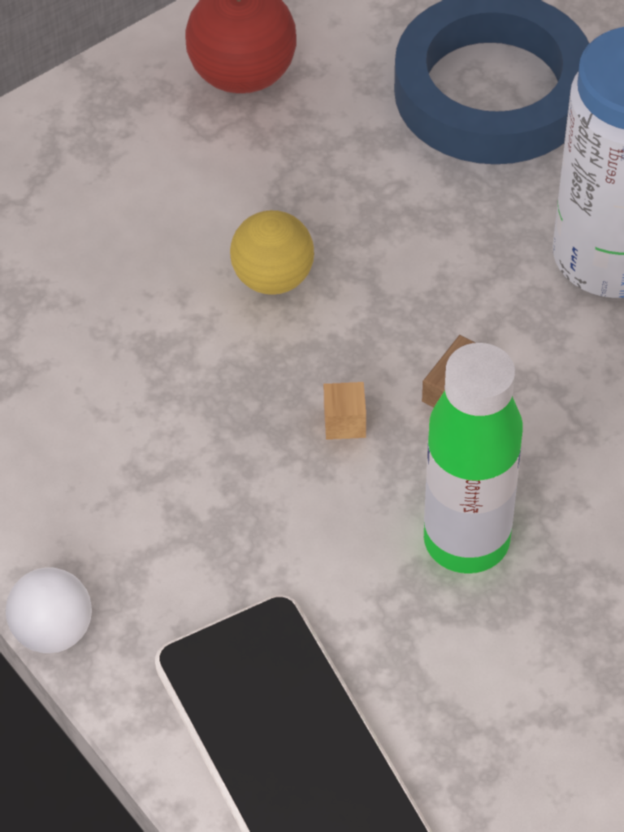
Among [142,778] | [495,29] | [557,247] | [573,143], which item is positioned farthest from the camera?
[495,29]

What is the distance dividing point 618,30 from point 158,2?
0.775 meters

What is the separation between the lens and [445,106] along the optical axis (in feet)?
3.890

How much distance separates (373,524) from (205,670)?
116mm

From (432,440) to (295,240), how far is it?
0.600ft

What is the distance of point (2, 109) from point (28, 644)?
0.359 meters

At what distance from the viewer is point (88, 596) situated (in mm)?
1008

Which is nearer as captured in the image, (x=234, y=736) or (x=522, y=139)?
(x=234, y=736)

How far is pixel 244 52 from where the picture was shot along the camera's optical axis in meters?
1.184

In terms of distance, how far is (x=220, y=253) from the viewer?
3.802 feet

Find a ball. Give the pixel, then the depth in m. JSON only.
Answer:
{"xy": [271, 252], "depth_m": 1.108}

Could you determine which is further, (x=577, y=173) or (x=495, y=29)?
(x=495, y=29)

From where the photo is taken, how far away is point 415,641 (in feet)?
3.348

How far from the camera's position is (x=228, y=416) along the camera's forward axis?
109.7cm

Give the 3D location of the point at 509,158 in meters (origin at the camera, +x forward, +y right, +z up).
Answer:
(1.189, 0.108, 0.141)

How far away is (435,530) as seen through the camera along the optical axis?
1024 mm

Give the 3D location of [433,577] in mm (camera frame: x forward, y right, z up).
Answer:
(1041, 58, -77)

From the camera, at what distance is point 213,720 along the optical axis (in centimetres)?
98.9
